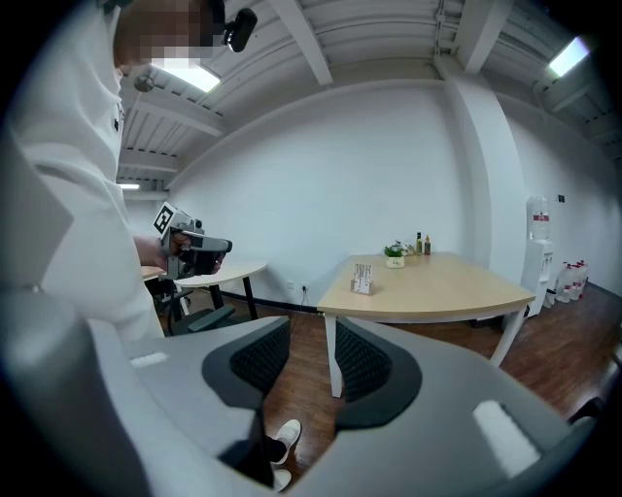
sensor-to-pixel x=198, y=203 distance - 8 feet
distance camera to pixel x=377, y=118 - 4 feet
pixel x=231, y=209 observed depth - 7 feet
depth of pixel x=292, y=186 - 5 feet
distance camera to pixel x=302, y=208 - 5 feet
